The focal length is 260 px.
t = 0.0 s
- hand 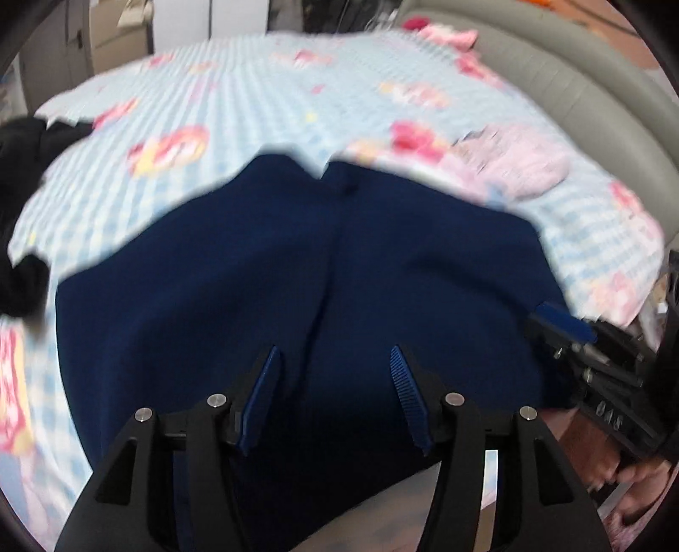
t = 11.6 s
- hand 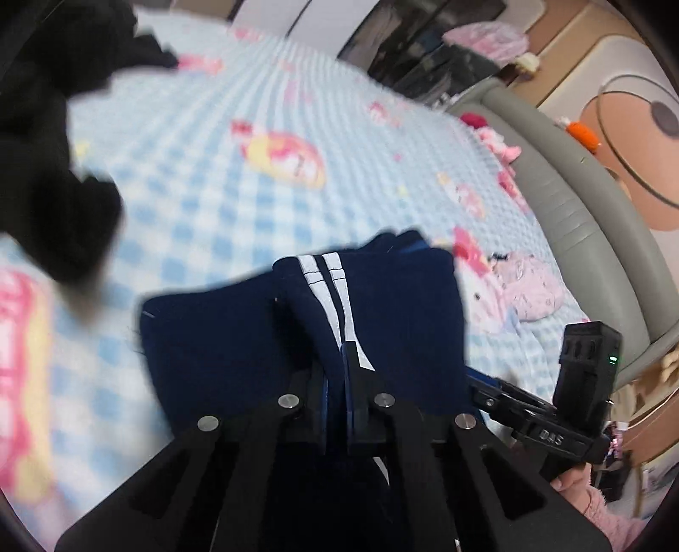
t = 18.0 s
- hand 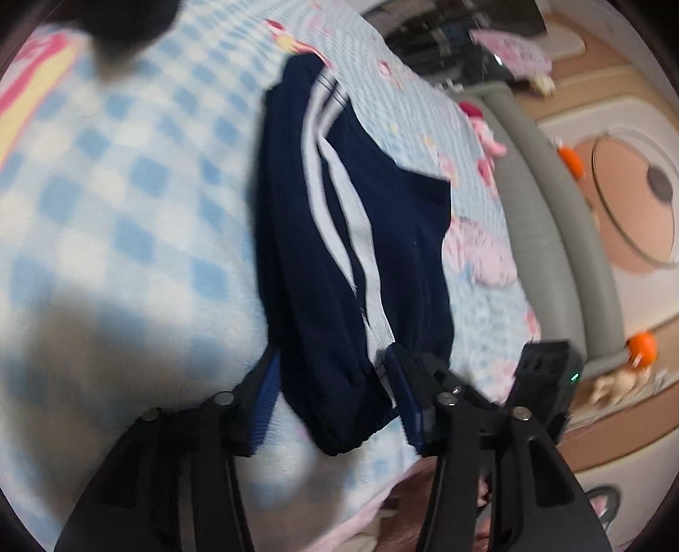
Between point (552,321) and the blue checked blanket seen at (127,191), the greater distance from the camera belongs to point (552,321).
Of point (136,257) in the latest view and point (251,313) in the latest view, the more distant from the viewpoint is point (251,313) in the latest view.
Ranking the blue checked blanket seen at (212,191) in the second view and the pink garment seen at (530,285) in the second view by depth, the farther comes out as the pink garment.
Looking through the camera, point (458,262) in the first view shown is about 17.2 centimetres away.
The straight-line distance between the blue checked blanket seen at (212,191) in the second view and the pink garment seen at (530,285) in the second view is 54.6 centimetres.
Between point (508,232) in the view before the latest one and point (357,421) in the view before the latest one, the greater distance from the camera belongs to point (508,232) in the view before the latest one.
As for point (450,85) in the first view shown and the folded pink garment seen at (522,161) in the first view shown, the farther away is point (450,85) in the first view shown.
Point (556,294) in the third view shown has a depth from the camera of 70.8 centimetres.
